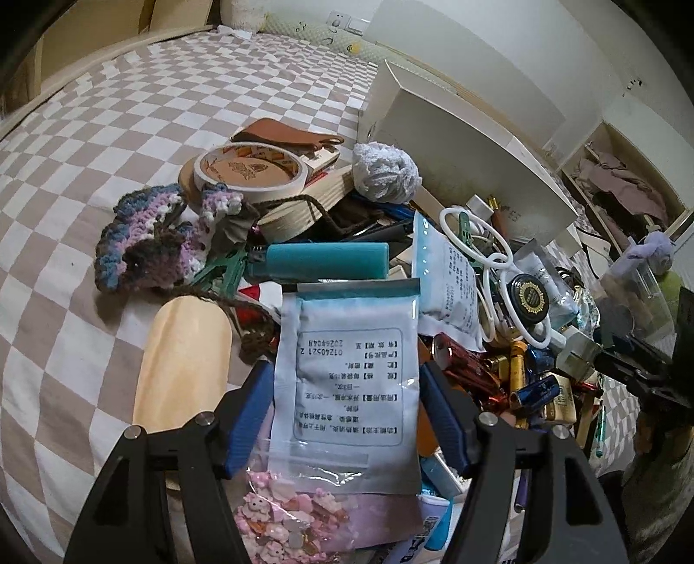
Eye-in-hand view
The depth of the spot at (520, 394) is 15 cm.
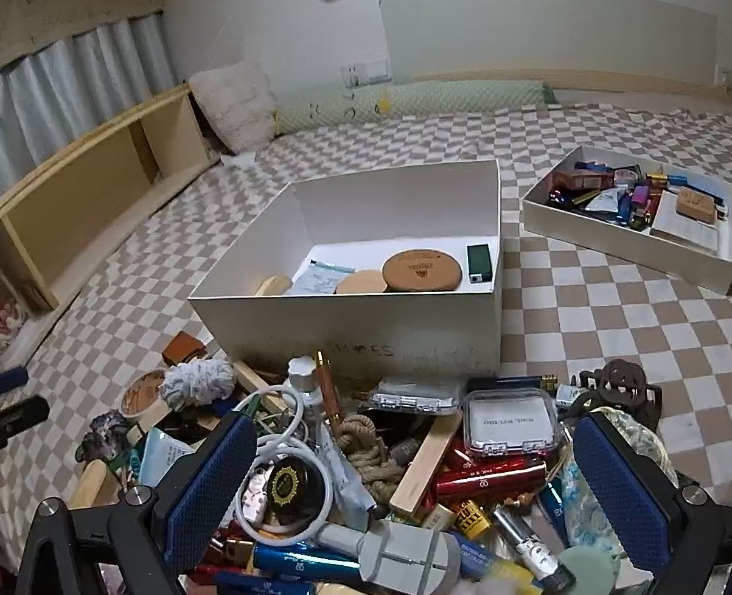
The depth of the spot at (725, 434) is 19 cm.
